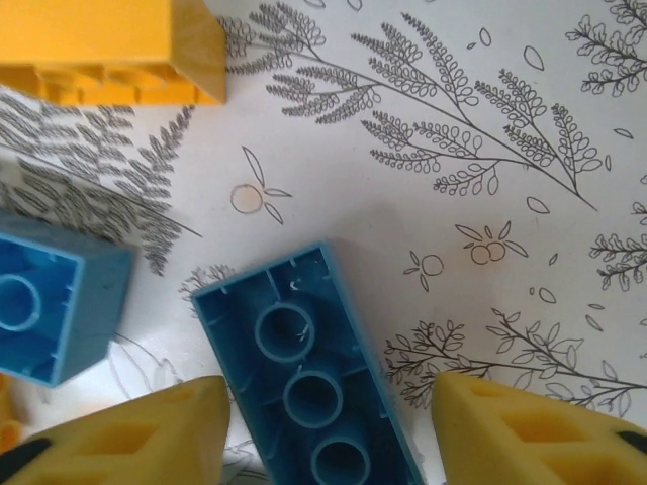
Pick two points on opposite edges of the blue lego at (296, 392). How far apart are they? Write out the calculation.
Actual size ≈ 3.4 cm
Edges: (243, 415), (377, 358)
Size in the image = √((377 - 243)² + (415 - 358)²) = 146 px
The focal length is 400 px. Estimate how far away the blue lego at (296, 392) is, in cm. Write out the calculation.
Distance from the camera = focal length × actual size / size in the image = 400 × 3.4 / 146 = 9.3 cm
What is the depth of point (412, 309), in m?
0.10
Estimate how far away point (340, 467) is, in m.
0.10
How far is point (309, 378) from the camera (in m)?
0.10
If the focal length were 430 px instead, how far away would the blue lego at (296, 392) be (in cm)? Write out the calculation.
Distance from the camera = focal length × actual size / size in the image = 430 × 3.4 / 146 = 10.0 cm
